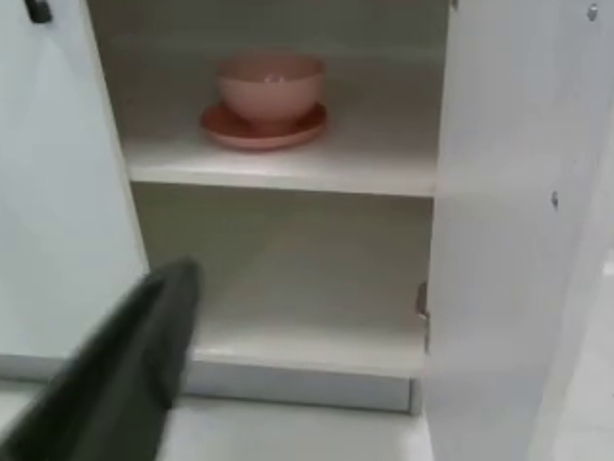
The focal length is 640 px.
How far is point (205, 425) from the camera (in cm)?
93.3
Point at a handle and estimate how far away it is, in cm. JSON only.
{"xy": [37, 8], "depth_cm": 60.0}
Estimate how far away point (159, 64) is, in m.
0.985
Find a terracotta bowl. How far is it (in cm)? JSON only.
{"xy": [269, 81], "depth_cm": 76.1}
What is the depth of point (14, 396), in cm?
97.8
